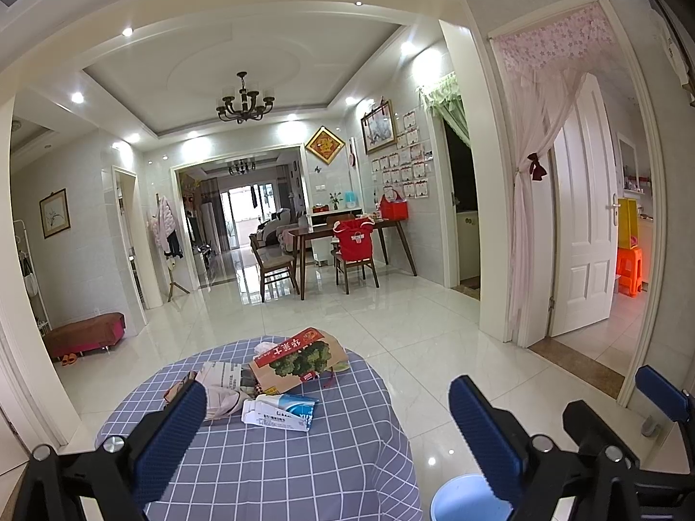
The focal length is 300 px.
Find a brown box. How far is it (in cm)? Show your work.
Position in the image: (314, 352)
Edges: (257, 379), (336, 340)
Size in the image = √((336 - 257)² + (379 - 340)²) = 88 px
Real size ≈ 16.6 cm
Depth = focal length × real size / size in the image = 300 × 16.6 / 88 = 56.6 cm
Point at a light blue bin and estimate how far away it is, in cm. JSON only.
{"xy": [467, 515], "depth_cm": 66.6}
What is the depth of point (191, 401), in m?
0.098
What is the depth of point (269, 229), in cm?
510.1
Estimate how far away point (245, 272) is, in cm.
492.0
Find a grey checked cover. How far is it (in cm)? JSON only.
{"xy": [247, 487], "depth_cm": 31.3}
